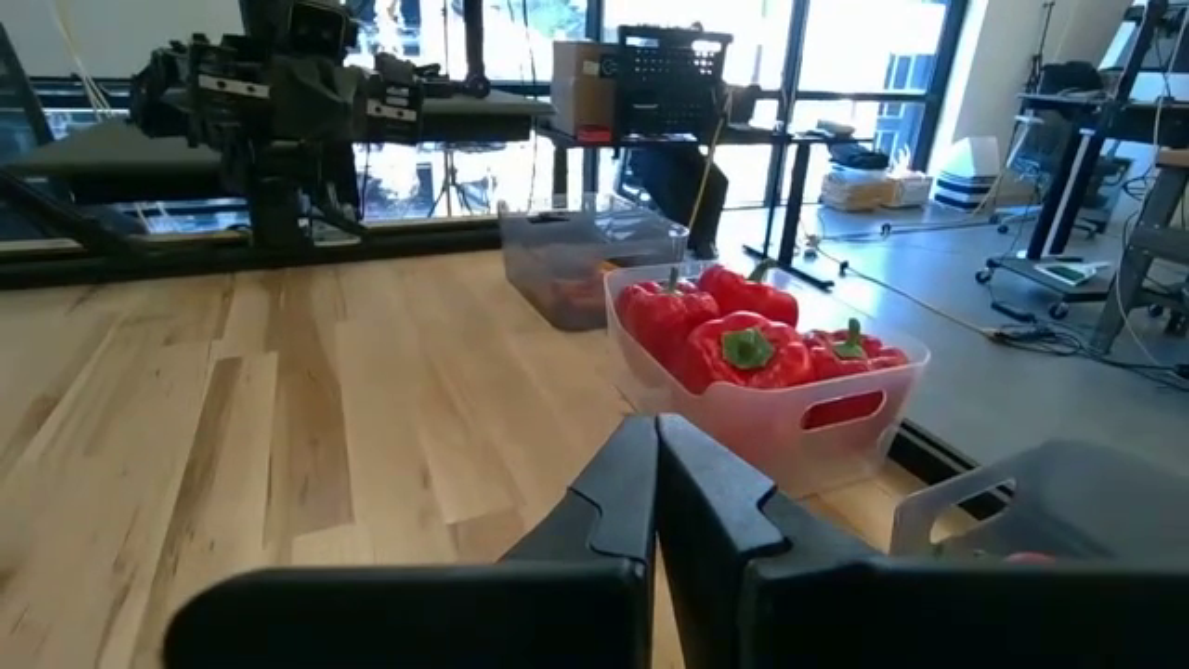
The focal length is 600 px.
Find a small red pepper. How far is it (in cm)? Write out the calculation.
Location: (745, 350)
Opposite edges: (683, 355), (805, 347)
Apparent size = √((805 - 683)² + (355 - 347)²) = 122 px
Real size ≈ 6.9 cm
Depth = focal length × real size / apparent size = 600 × 6.9 / 122 = 33.9 cm
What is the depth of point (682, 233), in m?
0.574
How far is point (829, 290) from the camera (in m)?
3.254
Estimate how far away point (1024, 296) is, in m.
3.237
